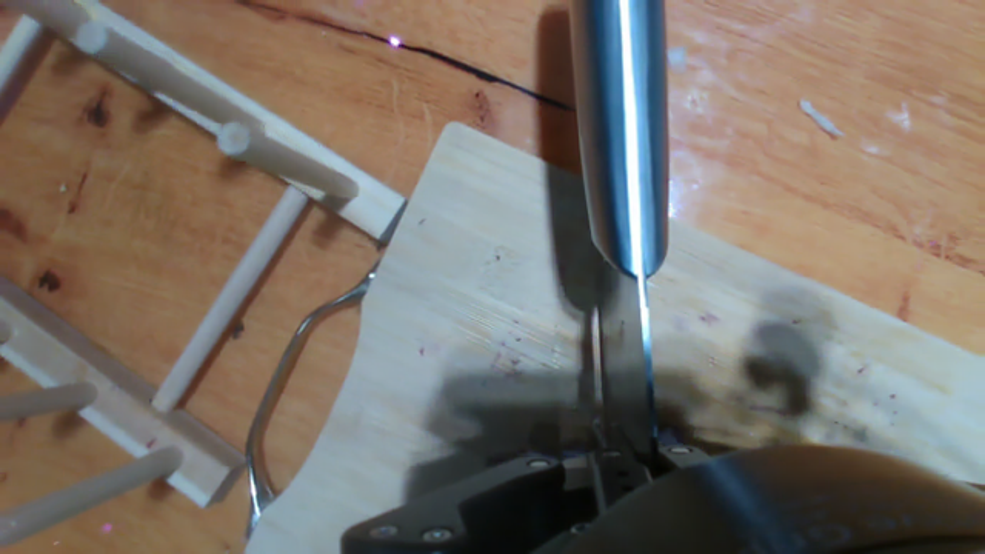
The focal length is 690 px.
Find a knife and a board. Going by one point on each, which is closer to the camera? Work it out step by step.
Knife: at (617, 25), depth ≈ 17.7 cm
Board: at (788, 367), depth ≈ 25.6 cm
Comparison: 17.7 < 25.6
Answer: knife
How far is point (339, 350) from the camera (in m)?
0.283
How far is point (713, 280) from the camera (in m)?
0.258
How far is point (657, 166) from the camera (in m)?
0.182
